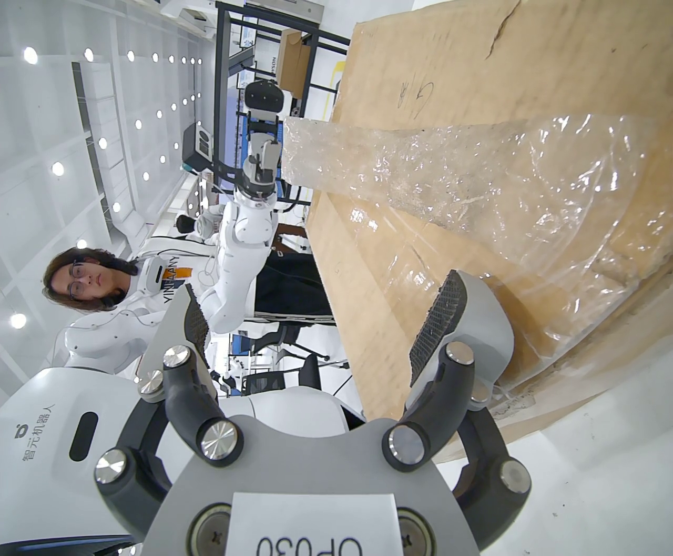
Q: Along the viewing direction, how far away is the surface at (x=65, y=436)? Reply in plain English.
A: Maybe 340 mm.
Q: How far is it from the surface at (x=262, y=107) over to the surface at (x=120, y=423)? Reply in plain English.
A: The distance is about 540 mm.
Q: Camera-to-surface at (x=116, y=428) range? Reply in plain English.
A: Somewhere near 377 mm.
Q: how far away is the surface at (x=267, y=87) from the camera in this shot
Reply in plain English.
A: It's roughly 366 mm from the lens.
Q: how about the surface at (x=262, y=107), is it farther than 500 mm from the camera
(yes/no)
A: No.
